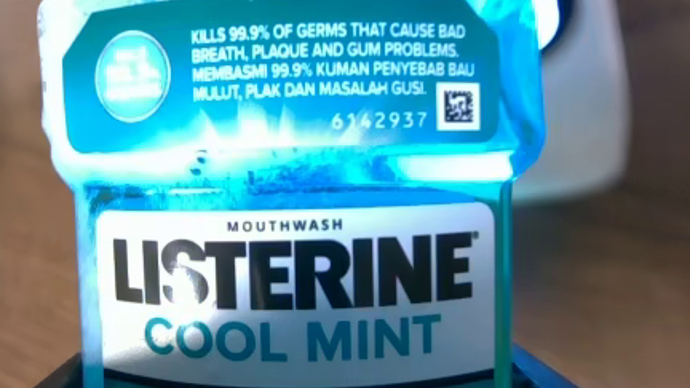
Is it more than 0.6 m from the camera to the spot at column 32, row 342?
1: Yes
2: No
2: No
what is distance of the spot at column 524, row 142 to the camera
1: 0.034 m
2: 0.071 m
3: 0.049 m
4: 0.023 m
2: 0.071 m
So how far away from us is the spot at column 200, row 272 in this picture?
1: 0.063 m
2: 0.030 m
1: 0.063 m
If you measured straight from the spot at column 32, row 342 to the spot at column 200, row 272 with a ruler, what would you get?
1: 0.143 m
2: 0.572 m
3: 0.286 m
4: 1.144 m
3: 0.286 m
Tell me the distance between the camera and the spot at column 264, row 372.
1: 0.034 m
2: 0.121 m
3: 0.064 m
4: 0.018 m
3: 0.064 m
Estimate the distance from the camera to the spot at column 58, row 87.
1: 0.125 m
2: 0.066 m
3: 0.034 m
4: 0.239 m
2: 0.066 m
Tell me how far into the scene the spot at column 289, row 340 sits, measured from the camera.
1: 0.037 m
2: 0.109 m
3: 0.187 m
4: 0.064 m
4: 0.064 m
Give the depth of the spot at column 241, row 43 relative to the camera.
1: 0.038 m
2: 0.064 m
2: 0.064 m
